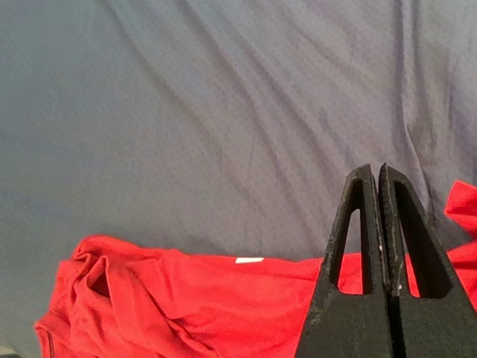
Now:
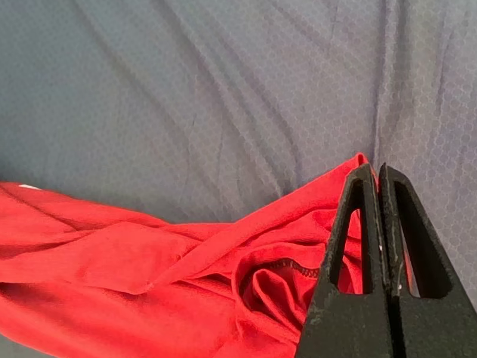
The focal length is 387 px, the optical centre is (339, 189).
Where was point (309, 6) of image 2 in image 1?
[331, 34]
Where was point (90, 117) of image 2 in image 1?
[132, 129]
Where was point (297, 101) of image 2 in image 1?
[320, 115]
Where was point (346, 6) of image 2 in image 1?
[364, 35]
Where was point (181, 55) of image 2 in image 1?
[217, 74]
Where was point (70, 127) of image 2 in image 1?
[113, 137]
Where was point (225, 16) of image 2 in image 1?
[256, 41]
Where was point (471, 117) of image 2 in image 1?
[475, 131]
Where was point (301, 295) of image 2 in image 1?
hidden
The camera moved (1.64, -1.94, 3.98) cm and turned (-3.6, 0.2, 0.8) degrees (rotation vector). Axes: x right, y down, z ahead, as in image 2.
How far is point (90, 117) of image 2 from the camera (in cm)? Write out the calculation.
Same point in image 1: (132, 129)
Lens distortion: small
Without the rotation = (132, 129) rotated by (3.6, -0.2, -0.8) degrees = (127, 107)
Parallax in x = 127 - 90 = 37 px
Pixels from centre = 127 - 339 = -212 px
Depth = (focal length * move right - pixels from centre * move ahead) / parallax = (387 * 1.64 - (-212) * 3.98) / 37 = (634.68 - (-843.76)) / 37 = 1478.44 / 37 = 40.0 cm
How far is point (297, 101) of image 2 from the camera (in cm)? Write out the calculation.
Same point in image 1: (320, 115)
Lens distortion: small
Without the rotation = (320, 115) rotated by (3.6, -0.2, -0.8) degrees = (317, 90)
Parallax in x = 317 - 297 = 20 px
Pixels from centre = 317 - 339 = -22 px
Depth = (focal length * move right - pixels from centre * move ahead) / parallax = (387 * 1.64 - (-22) * 3.98) / 20 = (634.68 - (-87.56)) / 20 = 722.24 / 20 = 36.1 cm
